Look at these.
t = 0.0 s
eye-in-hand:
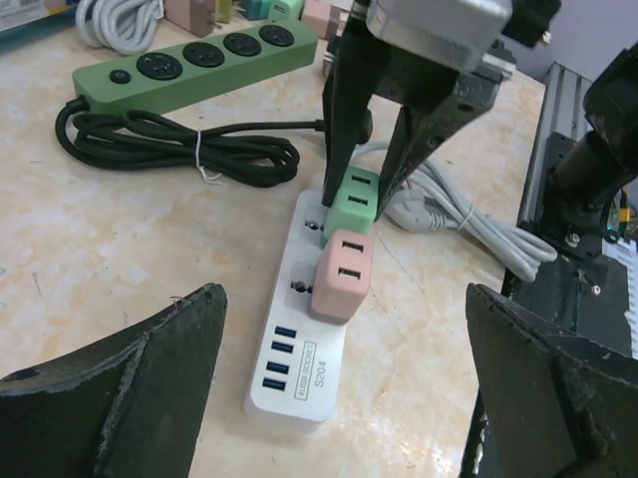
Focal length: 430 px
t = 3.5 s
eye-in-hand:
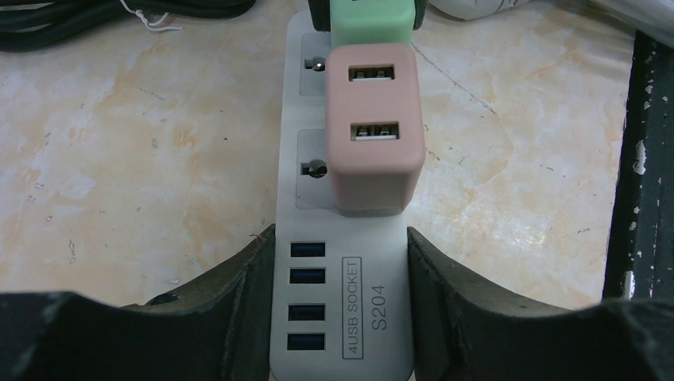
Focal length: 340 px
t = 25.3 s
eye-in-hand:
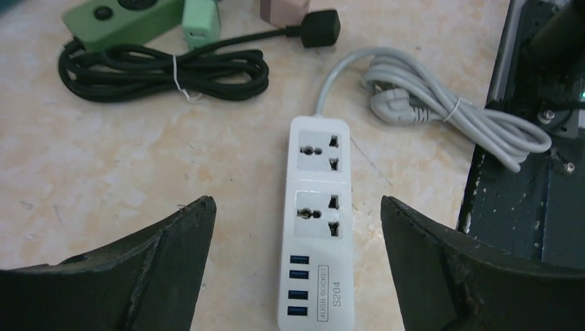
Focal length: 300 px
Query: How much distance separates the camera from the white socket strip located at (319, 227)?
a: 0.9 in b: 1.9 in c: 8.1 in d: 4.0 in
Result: c
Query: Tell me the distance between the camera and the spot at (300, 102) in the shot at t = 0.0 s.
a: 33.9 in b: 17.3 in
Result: b
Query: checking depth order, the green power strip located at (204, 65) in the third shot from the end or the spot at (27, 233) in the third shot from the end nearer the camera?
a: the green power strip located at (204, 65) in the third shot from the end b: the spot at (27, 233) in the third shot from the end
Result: b
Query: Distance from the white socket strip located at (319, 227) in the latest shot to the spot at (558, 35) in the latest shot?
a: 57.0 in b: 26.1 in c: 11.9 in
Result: c
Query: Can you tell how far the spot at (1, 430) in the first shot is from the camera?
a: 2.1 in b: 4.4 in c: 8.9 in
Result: a
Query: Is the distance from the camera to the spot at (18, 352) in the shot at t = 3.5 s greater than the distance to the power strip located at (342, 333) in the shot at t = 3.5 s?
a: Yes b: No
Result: b
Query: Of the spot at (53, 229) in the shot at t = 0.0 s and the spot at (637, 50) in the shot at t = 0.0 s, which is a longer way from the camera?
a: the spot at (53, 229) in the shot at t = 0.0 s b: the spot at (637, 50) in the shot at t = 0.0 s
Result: b
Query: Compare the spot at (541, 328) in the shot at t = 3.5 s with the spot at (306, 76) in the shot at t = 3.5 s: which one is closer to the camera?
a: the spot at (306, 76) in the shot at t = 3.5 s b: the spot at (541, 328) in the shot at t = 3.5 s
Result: b
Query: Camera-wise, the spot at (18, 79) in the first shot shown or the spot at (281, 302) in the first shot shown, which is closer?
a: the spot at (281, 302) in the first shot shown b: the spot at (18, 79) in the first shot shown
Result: a
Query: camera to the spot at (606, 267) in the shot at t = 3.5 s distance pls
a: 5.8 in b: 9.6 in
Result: a
